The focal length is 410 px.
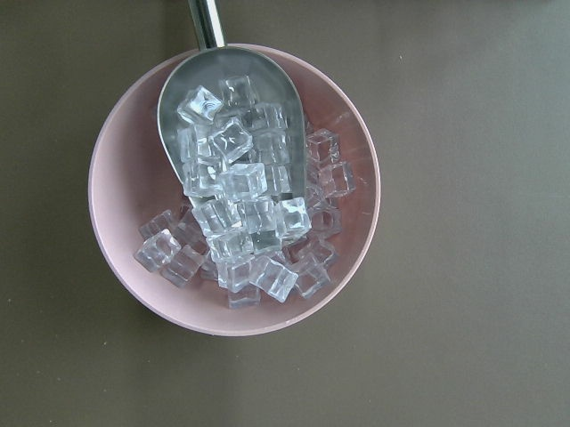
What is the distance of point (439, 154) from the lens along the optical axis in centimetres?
37.0

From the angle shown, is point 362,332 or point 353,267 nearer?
point 353,267

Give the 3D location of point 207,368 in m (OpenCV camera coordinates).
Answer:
(-0.071, 0.141, 0.370)

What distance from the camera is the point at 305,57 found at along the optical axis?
1.230 feet

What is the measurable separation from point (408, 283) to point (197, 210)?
20.1 cm

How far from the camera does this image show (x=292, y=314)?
280 millimetres

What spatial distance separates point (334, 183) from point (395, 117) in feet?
0.332

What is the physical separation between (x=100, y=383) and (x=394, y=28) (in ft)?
1.374

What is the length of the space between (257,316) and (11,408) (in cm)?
26.5

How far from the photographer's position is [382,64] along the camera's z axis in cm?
37.3

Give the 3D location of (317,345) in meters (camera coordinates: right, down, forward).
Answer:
(0.028, 0.119, 0.368)

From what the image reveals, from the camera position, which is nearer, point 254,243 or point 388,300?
point 254,243

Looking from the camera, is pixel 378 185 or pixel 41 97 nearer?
pixel 378 185

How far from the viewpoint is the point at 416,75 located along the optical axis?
37.2 centimetres

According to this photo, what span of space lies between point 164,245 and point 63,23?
0.788 ft

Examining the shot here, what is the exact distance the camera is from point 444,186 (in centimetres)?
36.9

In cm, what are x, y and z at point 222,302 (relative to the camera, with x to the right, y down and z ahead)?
(-4.9, 7.0, 31.9)

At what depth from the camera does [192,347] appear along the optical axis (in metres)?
0.371

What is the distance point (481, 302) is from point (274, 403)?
0.205 m

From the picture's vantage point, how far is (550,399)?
36.2cm

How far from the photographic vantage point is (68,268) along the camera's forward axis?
37.5 centimetres
